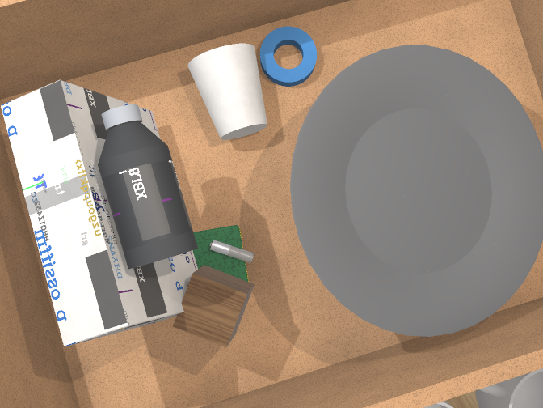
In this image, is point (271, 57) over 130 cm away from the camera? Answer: no
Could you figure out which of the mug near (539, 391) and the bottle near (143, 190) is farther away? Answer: the mug
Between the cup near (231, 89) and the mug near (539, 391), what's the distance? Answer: 45.5 cm
